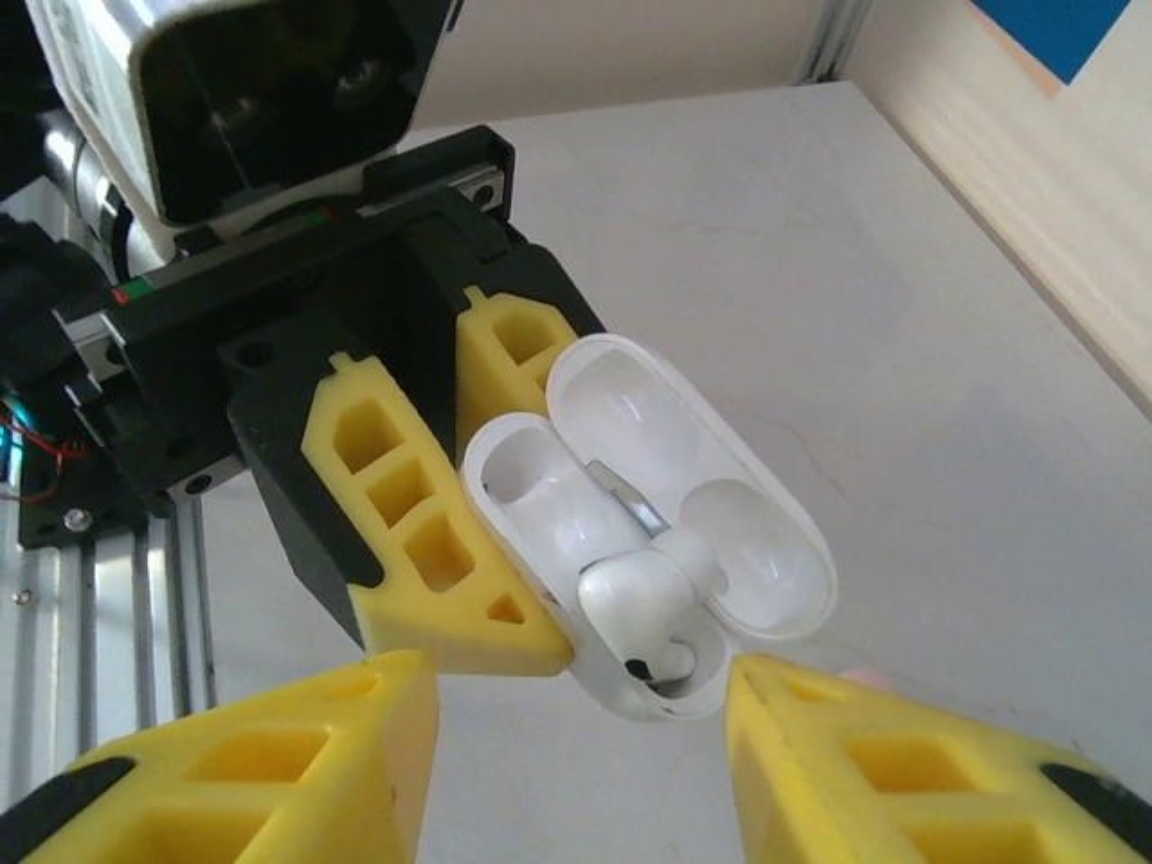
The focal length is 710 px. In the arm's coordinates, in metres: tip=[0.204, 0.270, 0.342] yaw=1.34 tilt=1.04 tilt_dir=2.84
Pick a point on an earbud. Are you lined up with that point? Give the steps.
Earbud: pixel (639, 603)
Spot straight below the gripper: (503, 829)
Gap right in the picture ≈ 0.008 m
Gap up in the picture ≈ 0.011 m
Picture right, in the arm's axes = (cos(yaw), sin(yaw)) = (cos(1.34), sin(1.34)) = (0.229, 0.973)
Picture up, in the arm's axes = (-sin(yaw), cos(yaw)) = (-0.973, 0.229)
Move = gap right × picture right + gap up × picture up = 0.008 × (0.229, 0.973) + 0.011 × (-0.973, 0.229) = (-0.009, 0.010) m
New position = tip + move = (0.204, 0.270) + (-0.009, 0.010) = (0.195, 0.280) m
Distance to move = √((-0.009)² + 0.010²) = 0.013 m
Lined up (within 0.02 m)? 0.013 < 0.02, so yes
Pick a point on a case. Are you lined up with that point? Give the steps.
Case: pixel (542, 495)
Spot straight below the gripper: (503, 829)
Gap right in the picture ≈ -0.006 m, after correcting for the viewing angle (in raw pixels, the point is right of the landing spot)
Gap up in the picture ≈ 0.030 m
Picture right, in the arm's axes = (cos(yaw), sin(yaw)) = (cos(1.34), sin(1.34)) = (0.229, 0.973)
Picture up, in the arm's axes = (-sin(yaw), cos(yaw)) = (-0.973, 0.229)
Move = gap right × picture right + gap up × picture up = -0.006 × (0.229, 0.973) + 0.030 × (-0.973, 0.229) = (-0.031, 0.001) m
New position = tip + move = (0.204, 0.270) + (-0.031, 0.001) = (0.173, 0.271) m
Distance to move = √((-0.031)² + 0.001²) = 0.031 m
Lined up (within 0.02 m)? 0.031 ≥ 0.02, so no
